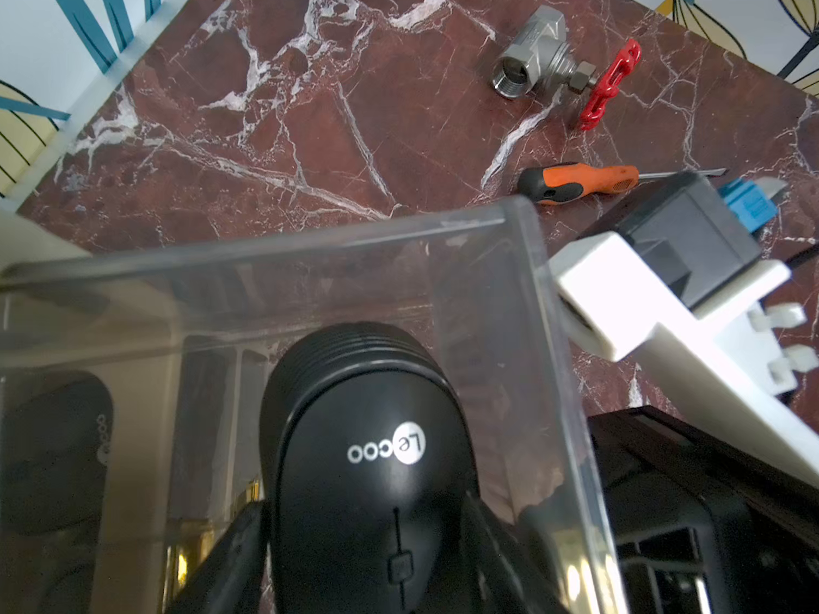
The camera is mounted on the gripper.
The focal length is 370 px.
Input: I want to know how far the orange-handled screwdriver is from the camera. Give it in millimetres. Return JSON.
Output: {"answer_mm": 294}
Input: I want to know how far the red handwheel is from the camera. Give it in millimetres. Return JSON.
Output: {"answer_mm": 283}
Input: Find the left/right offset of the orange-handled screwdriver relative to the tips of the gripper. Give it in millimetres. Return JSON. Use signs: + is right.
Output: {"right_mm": 155}
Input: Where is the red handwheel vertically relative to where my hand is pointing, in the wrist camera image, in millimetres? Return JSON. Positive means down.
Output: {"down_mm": -117}
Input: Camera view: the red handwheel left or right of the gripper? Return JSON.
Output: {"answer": "right"}
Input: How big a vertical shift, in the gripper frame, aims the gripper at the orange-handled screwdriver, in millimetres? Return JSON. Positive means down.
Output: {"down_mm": -39}
